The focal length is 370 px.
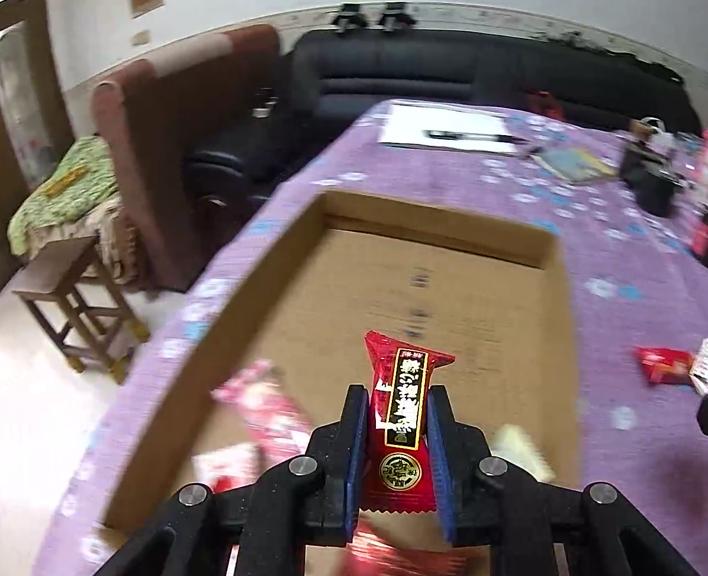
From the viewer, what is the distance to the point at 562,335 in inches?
7.58

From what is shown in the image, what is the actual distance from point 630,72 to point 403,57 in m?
0.95

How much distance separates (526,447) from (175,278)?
1.45 metres

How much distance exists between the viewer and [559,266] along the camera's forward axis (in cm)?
22.9

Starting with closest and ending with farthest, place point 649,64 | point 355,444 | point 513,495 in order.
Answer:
point 513,495, point 355,444, point 649,64

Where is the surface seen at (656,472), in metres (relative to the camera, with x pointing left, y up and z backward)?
(-0.180, -0.112, -0.141)

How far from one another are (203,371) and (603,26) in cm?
184.0

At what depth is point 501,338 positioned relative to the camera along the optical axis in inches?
8.91

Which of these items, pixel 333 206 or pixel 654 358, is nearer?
pixel 654 358

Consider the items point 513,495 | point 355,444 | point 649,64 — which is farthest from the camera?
point 649,64

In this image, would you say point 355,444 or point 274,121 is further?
point 274,121

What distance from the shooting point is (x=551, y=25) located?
109.1 cm

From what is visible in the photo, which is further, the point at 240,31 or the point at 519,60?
the point at 240,31

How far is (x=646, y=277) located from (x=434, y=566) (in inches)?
11.96

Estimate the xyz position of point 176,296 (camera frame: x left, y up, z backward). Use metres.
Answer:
(0.761, -0.028, -1.419)

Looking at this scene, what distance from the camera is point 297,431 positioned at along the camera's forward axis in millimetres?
173

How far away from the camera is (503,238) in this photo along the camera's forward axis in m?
0.27

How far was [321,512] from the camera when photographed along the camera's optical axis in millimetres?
67

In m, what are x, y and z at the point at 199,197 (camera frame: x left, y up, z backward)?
(0.587, 0.342, -1.258)

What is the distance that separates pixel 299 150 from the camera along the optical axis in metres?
1.36

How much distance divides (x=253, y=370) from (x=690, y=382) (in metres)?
0.31

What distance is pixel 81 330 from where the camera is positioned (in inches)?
36.71
